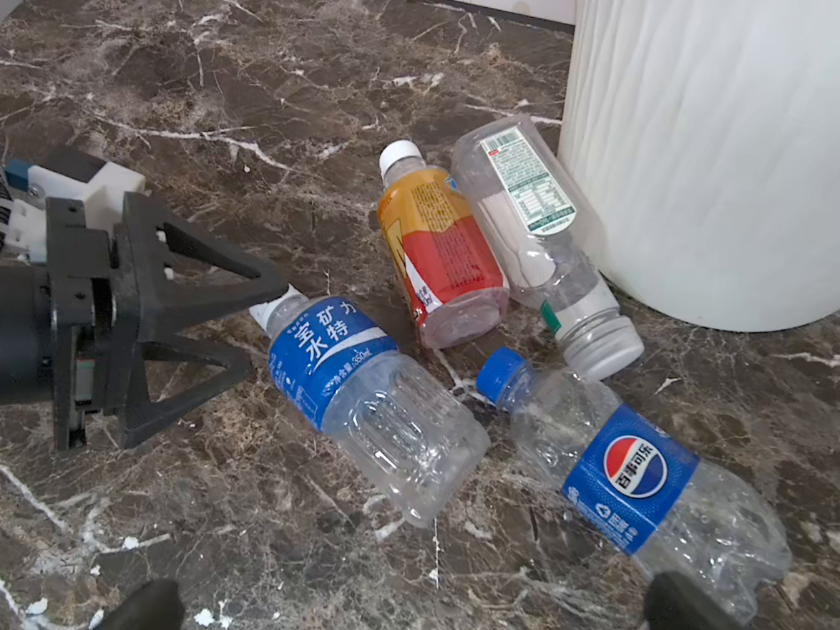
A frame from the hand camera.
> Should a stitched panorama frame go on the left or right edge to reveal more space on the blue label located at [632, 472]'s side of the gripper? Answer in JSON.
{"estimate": "right"}
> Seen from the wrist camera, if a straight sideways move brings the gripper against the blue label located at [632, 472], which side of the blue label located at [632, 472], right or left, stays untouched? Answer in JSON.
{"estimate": "right"}
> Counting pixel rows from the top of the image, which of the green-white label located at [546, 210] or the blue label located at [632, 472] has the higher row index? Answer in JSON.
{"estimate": "the blue label"}
